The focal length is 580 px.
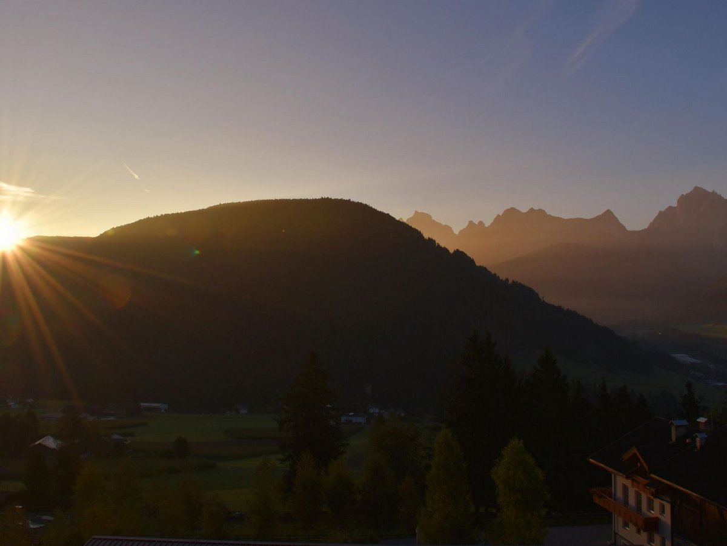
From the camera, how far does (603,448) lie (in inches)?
1499

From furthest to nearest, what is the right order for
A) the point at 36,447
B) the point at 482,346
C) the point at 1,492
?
the point at 36,447 → the point at 1,492 → the point at 482,346

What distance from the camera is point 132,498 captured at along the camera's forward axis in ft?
117

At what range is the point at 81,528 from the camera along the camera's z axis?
3269 centimetres

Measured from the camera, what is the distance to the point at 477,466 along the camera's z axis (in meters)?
38.2

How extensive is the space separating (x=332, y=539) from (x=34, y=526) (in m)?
22.2

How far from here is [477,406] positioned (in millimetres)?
39375

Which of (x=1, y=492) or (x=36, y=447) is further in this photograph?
(x=36, y=447)

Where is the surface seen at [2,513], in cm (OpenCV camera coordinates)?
(-2724, 1814, 4372)

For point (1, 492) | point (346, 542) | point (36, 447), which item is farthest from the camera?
point (36, 447)

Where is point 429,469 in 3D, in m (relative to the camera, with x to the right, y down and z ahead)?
(4.29, 12.70, 37.41)

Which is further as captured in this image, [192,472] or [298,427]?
[192,472]

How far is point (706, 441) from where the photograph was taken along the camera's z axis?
28266 millimetres

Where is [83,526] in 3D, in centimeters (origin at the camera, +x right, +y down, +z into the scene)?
(-1570, 1423, 3250)

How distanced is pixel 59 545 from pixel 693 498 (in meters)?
32.8

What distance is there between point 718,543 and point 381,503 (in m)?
19.2

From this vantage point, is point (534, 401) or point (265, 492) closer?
point (265, 492)

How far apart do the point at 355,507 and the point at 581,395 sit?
62.0 feet

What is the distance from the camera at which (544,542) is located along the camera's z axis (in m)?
31.6

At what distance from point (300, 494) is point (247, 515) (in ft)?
13.6

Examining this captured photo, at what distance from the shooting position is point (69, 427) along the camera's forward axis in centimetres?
6900

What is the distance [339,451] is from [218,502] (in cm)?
1014

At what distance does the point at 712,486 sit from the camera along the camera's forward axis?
84.1 ft
